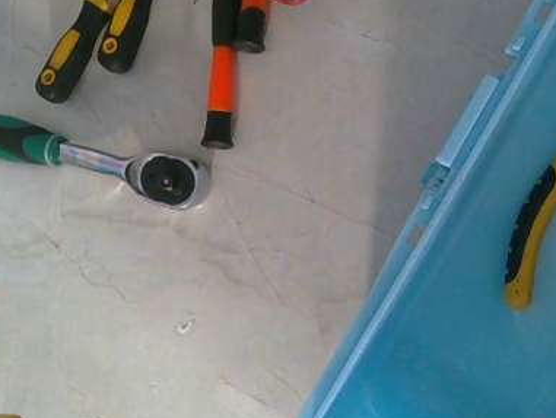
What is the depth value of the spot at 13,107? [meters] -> 0.334 m.
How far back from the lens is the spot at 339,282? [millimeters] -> About 266 mm.
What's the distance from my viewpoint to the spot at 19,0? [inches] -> 13.2 in, roughly.
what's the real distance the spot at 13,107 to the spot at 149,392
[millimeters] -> Looks like 178 mm.
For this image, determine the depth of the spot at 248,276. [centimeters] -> Around 28.1 cm.
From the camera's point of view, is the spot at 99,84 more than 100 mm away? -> yes
